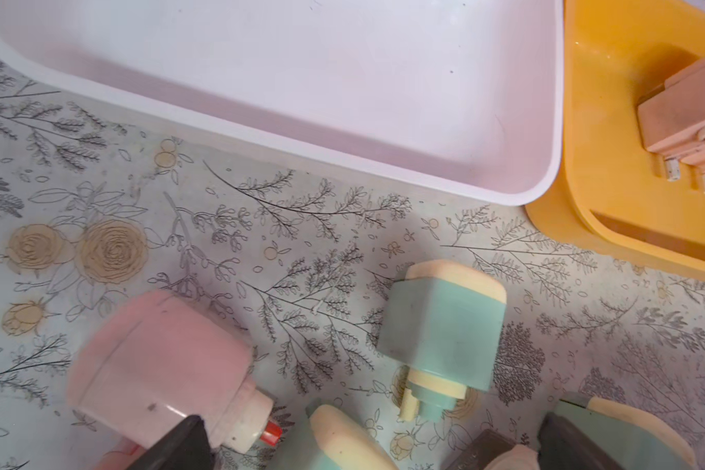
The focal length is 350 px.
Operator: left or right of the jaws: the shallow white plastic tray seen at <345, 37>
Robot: left
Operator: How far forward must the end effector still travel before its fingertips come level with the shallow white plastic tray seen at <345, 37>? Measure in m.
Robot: 0.273
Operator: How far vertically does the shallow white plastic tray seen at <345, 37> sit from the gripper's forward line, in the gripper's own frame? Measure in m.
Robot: up: 0.092
